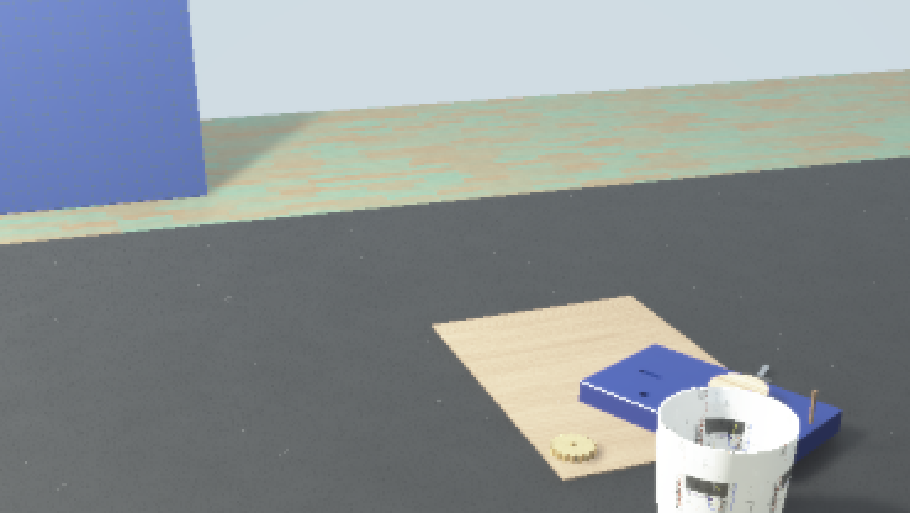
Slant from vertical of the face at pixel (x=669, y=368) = 90 deg
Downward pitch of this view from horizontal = 20 deg
